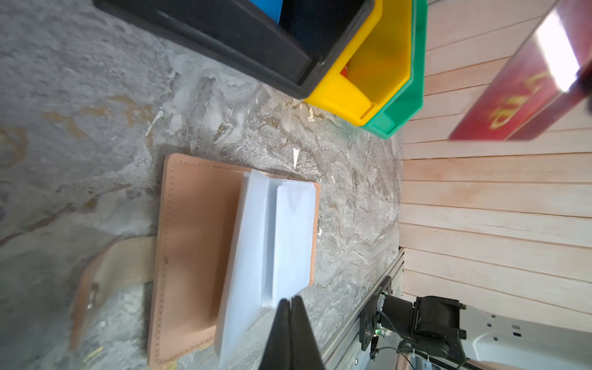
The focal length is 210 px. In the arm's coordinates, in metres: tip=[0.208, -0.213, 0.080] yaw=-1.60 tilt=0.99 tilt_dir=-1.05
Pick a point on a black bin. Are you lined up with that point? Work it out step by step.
Black bin: pixel (288, 53)
Spot straight below the gripper: (216, 273)
Error right in the picture ≈ 0.023 m
Error up in the picture ≈ 0.126 m
Picture right, in the arm's axes = (cos(yaw), sin(yaw)) = (cos(-1.60), sin(-1.60)) = (-0.029, -1.000)
Picture up, in the arm's axes = (-sin(yaw), cos(yaw)) = (1.000, -0.029)
Move = error right · picture right + error up · picture up = 0.023 · (-0.029, -1.000) + 0.126 · (1.000, -0.029) = (0.125, -0.027) m
Goal = tip + move = (0.208, -0.213) + (0.125, -0.027) = (0.333, -0.240) m
Distance to move = √(0.125² + (-0.027)²) = 0.128 m
Lined up (within 0.02 m)? 0.128 ≥ 0.02, so no
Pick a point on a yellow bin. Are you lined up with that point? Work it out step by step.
Yellow bin: pixel (358, 107)
Spot straight below the gripper: (216, 273)
Error right in the picture ≈ 0.141 m
Error up in the picture ≈ 0.128 m
Picture right, in the arm's axes = (cos(yaw), sin(yaw)) = (cos(-1.60), sin(-1.60)) = (-0.029, -1.000)
Picture up, in the arm's axes = (-sin(yaw), cos(yaw)) = (1.000, -0.029)
Move = error right · picture right + error up · picture up = 0.141 · (-0.029, -1.000) + 0.128 · (1.000, -0.029) = (0.124, -0.145) m
Goal = tip + move = (0.208, -0.213) + (0.124, -0.145) = (0.332, -0.358) m
Distance to move = √(0.124² + (-0.145)²) = 0.191 m
Lined up (within 0.02 m)? 0.191 ≥ 0.02, so no
